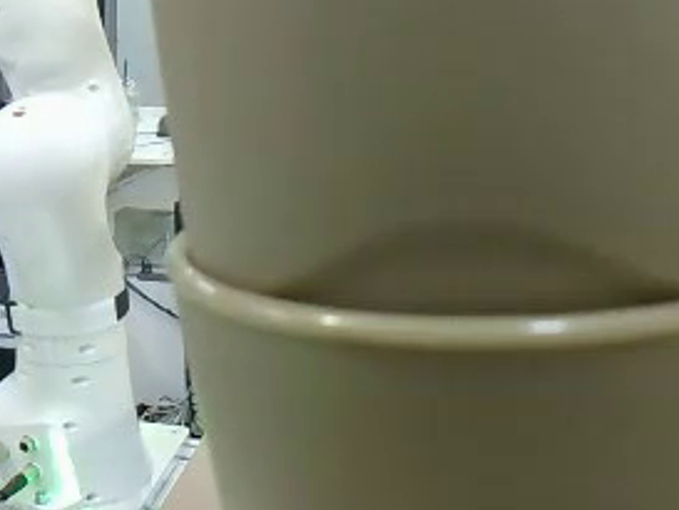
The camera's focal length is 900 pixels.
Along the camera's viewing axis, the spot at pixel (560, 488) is 8.0 cm out.
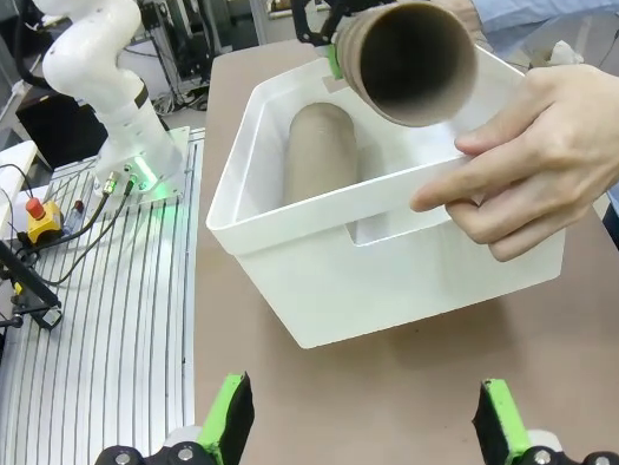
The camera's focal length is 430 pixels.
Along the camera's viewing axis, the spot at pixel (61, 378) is 64.9 cm out.
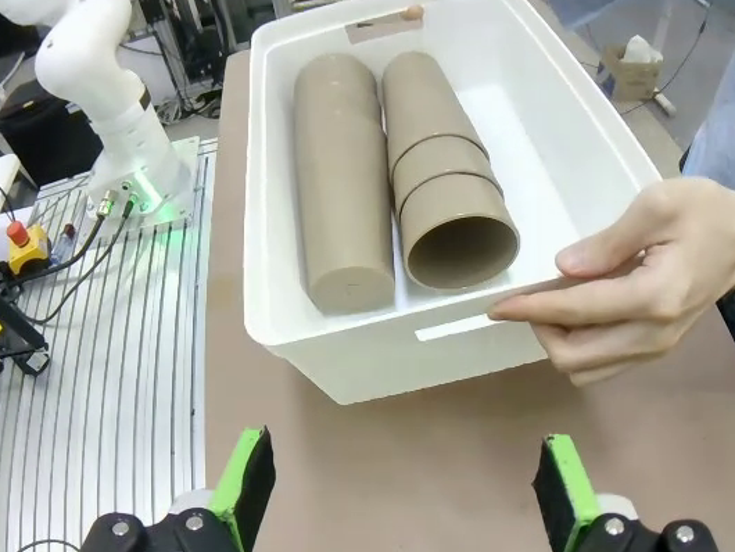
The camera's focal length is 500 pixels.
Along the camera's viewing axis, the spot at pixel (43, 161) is 204.5 cm out.
